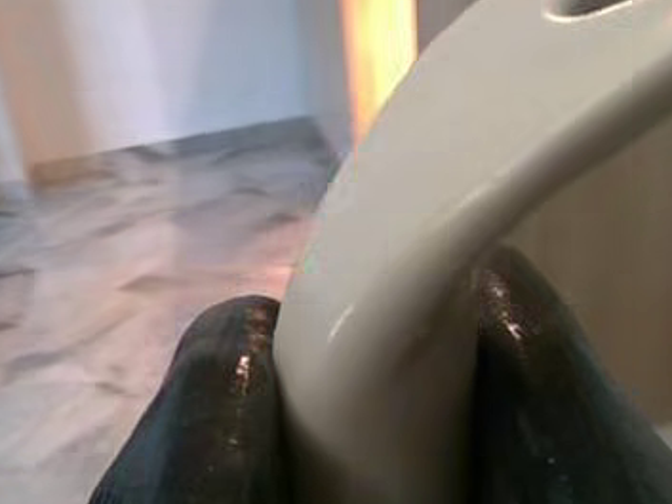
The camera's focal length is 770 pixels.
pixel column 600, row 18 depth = 2.7 in
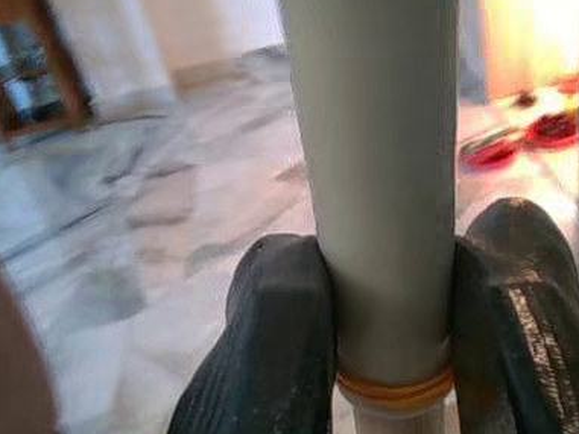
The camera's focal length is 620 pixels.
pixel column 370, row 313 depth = 3.5 in
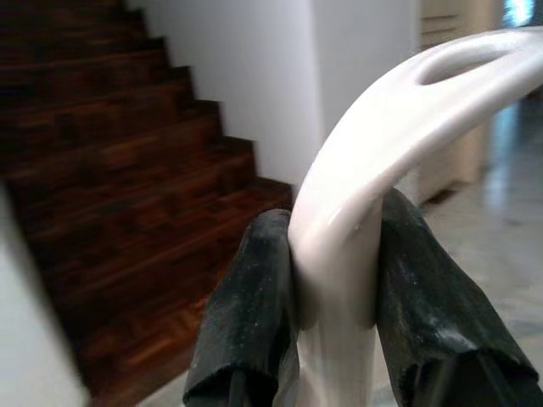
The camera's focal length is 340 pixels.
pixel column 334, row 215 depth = 2.5 in
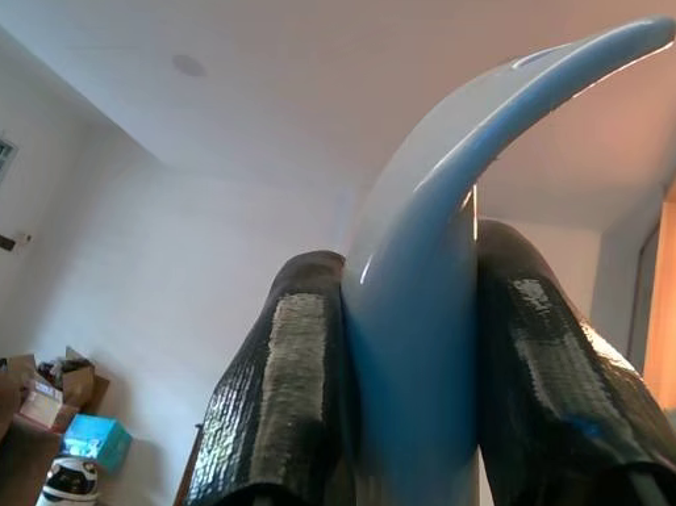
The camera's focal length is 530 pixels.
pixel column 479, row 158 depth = 2.8 in
